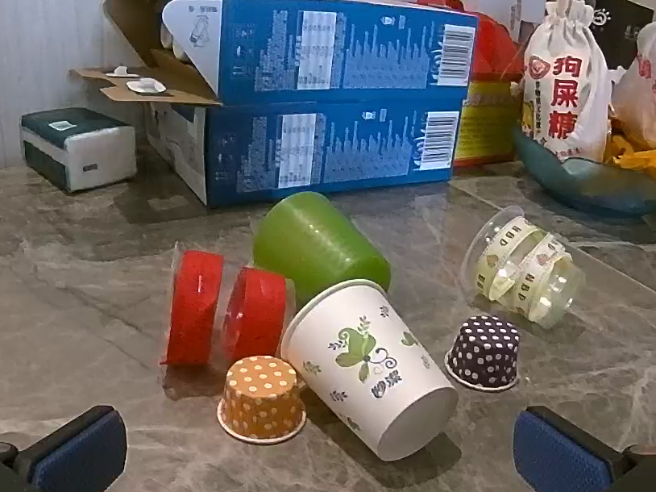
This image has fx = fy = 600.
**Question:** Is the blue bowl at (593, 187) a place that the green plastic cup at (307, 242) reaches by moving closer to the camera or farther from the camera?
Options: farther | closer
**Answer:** farther

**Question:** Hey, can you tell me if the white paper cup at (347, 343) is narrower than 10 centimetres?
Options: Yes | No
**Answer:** Yes

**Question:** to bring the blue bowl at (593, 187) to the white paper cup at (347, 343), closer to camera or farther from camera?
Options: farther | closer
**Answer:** closer

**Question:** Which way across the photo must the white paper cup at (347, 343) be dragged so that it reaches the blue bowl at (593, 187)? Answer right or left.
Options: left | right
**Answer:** right

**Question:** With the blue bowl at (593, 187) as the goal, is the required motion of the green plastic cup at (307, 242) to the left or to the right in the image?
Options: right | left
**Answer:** right

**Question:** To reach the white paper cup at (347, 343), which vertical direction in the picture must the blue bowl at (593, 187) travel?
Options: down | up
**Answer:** down

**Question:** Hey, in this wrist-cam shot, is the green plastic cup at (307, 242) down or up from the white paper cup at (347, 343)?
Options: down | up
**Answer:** up

